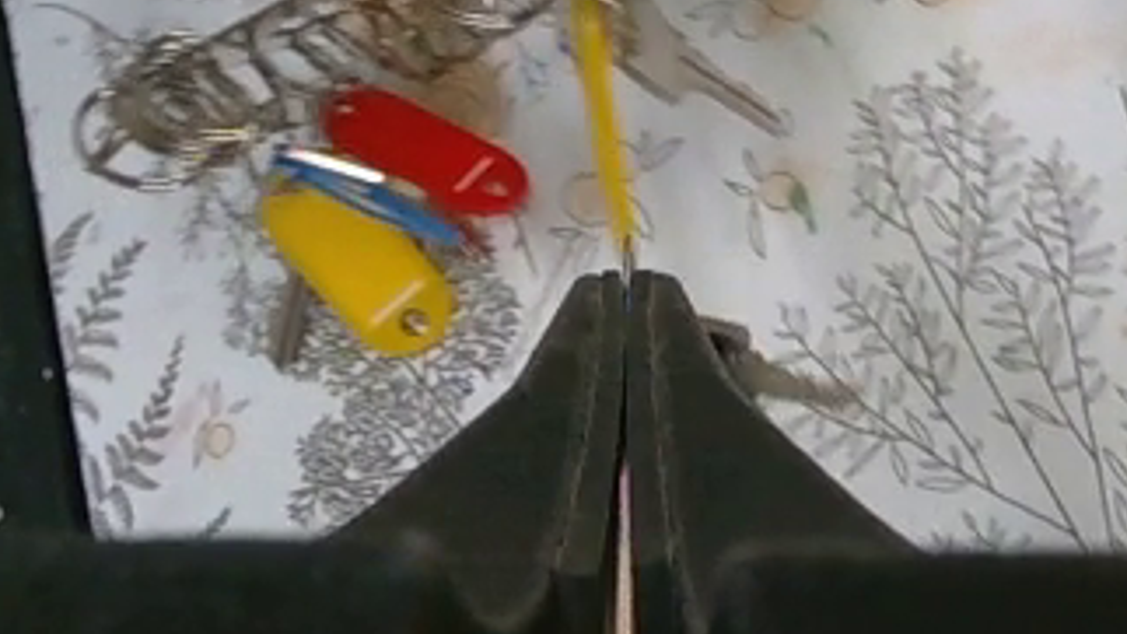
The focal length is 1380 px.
(1) Which side edge of the image does the yellow tag at (355, 260) manage to be nearer to than the silver key at (659, 57), right or left?
Solution: left
(2) An arm moving in from the image's right side grabs the first object it reaches horizontally. Which is it, the silver key at (659, 57) or the yellow tag at (355, 260)?
Solution: the silver key
